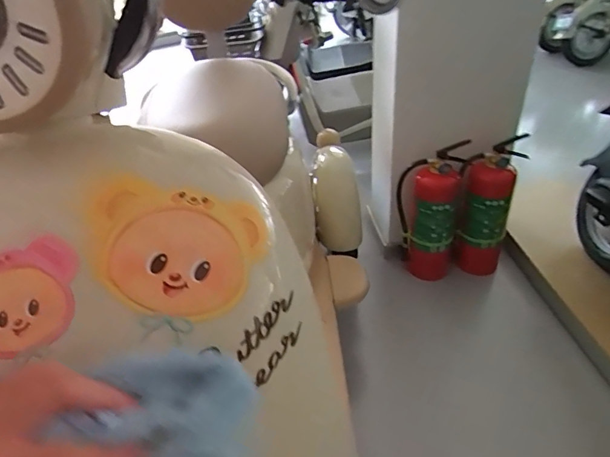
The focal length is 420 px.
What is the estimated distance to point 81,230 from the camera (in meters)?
0.278

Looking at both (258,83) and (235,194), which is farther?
(258,83)

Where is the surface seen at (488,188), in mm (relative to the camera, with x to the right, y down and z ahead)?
(506, -109, 1164)

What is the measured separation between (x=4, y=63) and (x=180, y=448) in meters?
0.247

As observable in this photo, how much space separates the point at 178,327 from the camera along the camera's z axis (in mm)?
285

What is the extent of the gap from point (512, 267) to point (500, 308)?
13.0cm

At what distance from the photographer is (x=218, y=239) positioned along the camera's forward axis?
0.990ft

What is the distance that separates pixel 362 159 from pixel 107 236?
1609 millimetres

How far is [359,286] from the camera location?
3.374 ft

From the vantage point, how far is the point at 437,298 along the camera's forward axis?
1345 millimetres

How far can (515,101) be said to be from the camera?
3.681 feet

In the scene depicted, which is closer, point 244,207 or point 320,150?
point 244,207

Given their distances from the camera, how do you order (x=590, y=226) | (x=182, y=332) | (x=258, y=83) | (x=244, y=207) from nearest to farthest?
(x=182, y=332), (x=244, y=207), (x=258, y=83), (x=590, y=226)

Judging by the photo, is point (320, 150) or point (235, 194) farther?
point (320, 150)

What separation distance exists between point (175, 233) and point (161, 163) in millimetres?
69

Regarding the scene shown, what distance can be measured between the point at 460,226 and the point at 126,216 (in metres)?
1.134

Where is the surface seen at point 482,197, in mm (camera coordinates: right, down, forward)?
(495, -87, 1179)

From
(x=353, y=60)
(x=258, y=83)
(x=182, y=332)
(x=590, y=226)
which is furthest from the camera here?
(x=353, y=60)

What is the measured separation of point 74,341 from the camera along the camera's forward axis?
0.272 m

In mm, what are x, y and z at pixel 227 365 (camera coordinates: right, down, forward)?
(-50, 88, 270)

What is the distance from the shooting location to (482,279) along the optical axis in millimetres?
1301

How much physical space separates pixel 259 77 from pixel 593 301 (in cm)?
121.6

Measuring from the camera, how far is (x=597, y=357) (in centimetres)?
114.8
